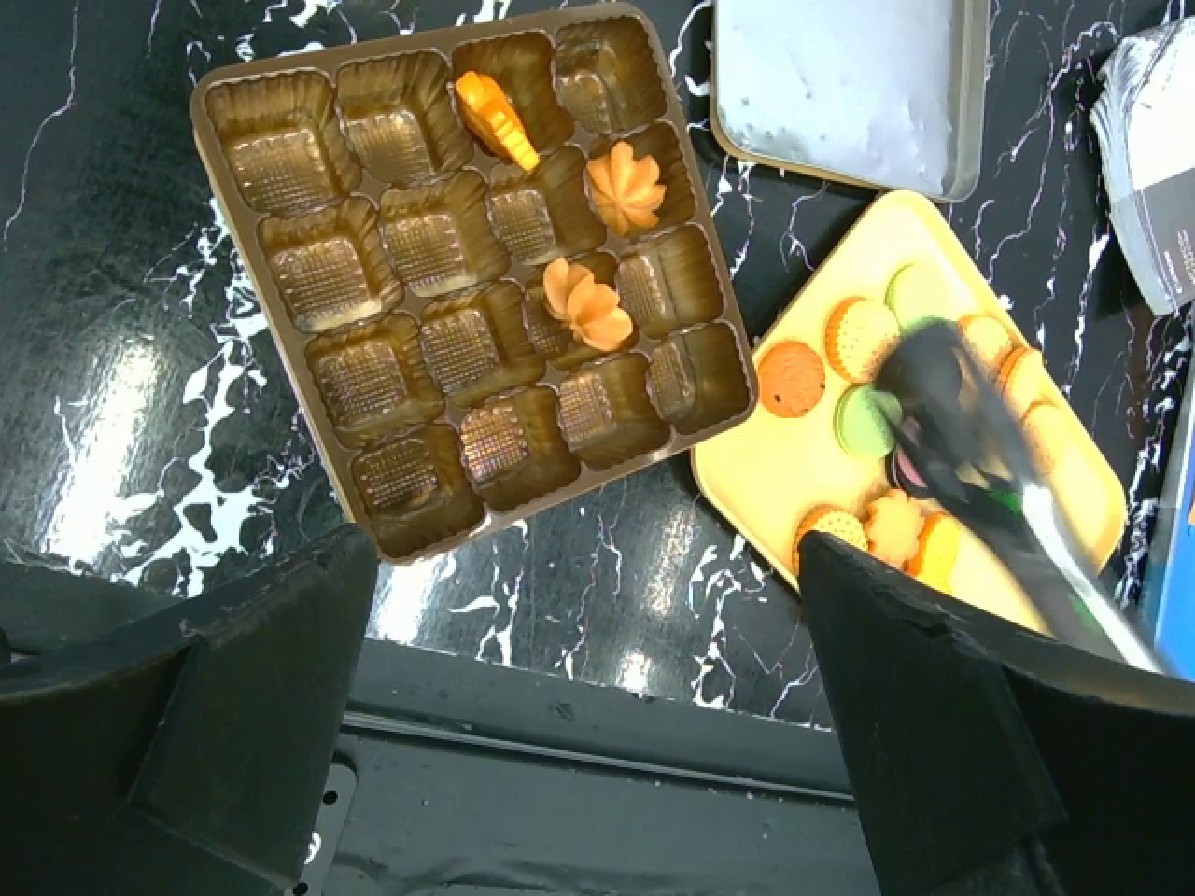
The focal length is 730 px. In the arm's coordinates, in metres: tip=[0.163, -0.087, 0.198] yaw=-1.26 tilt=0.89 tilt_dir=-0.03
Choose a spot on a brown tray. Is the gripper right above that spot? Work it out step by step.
Brown tray: pixel (396, 247)
Going straight down, the gripper lands at: (435, 478)
Error right in the picture ≈ -0.016 m
Error up in the picture ≈ 0.098 m
Picture right, in the arm's axes = (cos(yaw), sin(yaw)) = (cos(-1.26), sin(-1.26)) = (0.306, -0.952)
Picture up, in the arm's axes = (-sin(yaw), cos(yaw)) = (0.952, 0.306)
Move = error right × picture right + error up × picture up = -0.016 × (0.306, -0.952) + 0.098 × (0.952, 0.306) = (0.088, 0.045) m
Target = tip + move = (0.163, -0.087) + (0.088, 0.045) = (0.251, -0.042) m
Distance to move = √(0.088² + 0.045²) = 0.099 m
Lined up (within 0.02 m)? 0.099 ≥ 0.02, so no
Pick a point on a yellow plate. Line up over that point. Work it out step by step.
Yellow plate: pixel (766, 471)
Going straight down, the gripper lands at: (435, 478)
Error right in the picture ≈ 0.180 m
Error up in the picture ≈ 0.000 m
Picture right, in the arm's axes = (cos(yaw), sin(yaw)) = (cos(-1.26), sin(-1.26)) = (0.306, -0.952)
Picture up, in the arm's axes = (-sin(yaw), cos(yaw)) = (0.952, 0.306)
Move = error right × picture right + error up × picture up = 0.180 × (0.306, -0.952) + 0.000 × (0.952, 0.306) = (0.055, -0.171) m
Target = tip + move = (0.163, -0.087) + (0.055, -0.171) = (0.218, -0.258) m
Distance to move = √(0.055² + (-0.171)²) = 0.180 m
Lined up before the move (within 0.02 m)? 0.180 ≥ 0.02, so no
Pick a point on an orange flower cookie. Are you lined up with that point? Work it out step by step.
Orange flower cookie: pixel (893, 523)
Going straight down, the gripper lands at: (435, 478)
Error right in the picture ≈ 0.260 m
Error up in the picture ≈ -0.030 m
Picture right, in the arm's axes = (cos(yaw), sin(yaw)) = (cos(-1.26), sin(-1.26)) = (0.306, -0.952)
Picture up, in the arm's axes = (-sin(yaw), cos(yaw)) = (0.952, 0.306)
Move = error right × picture right + error up × picture up = 0.260 × (0.306, -0.952) + (-0.030) × (0.952, 0.306) = (0.051, -0.257) m
Target = tip + move = (0.163, -0.087) + (0.051, -0.257) = (0.214, -0.344) m
Distance to move = √(0.051² + (-0.257)²) = 0.262 m
Lined up (within 0.02 m)? 0.262 ≥ 0.02, so no
